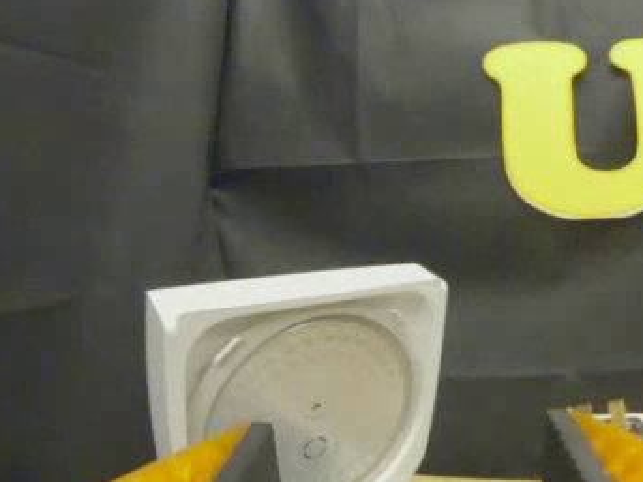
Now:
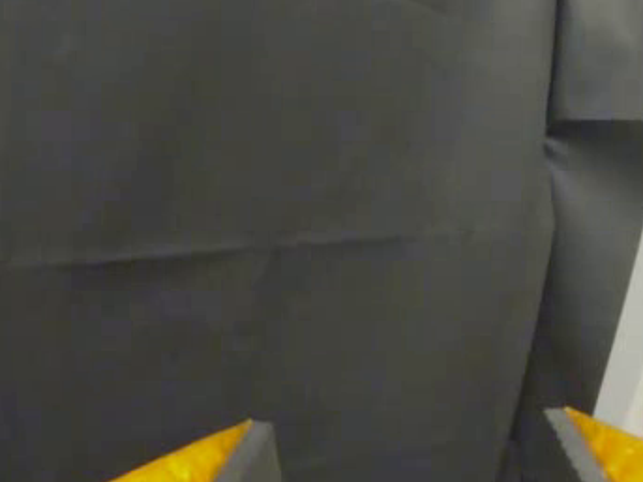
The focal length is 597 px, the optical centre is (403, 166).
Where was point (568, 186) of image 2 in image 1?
[236, 239]
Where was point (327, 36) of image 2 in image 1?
out of view
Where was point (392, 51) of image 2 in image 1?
[23, 112]
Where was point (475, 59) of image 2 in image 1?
[121, 112]
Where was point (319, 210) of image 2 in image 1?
out of view
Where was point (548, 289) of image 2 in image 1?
hidden
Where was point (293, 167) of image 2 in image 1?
out of view
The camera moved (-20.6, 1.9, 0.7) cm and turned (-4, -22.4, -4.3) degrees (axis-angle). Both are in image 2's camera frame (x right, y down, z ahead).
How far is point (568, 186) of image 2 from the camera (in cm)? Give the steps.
Match in image 1: (236, 239)
Lens distortion: too large to triangulate
Depth ≈ 116.4 cm
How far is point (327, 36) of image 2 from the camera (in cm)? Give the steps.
Match in image 1: out of view, so can't triangulate
Depth ≈ 79.7 cm
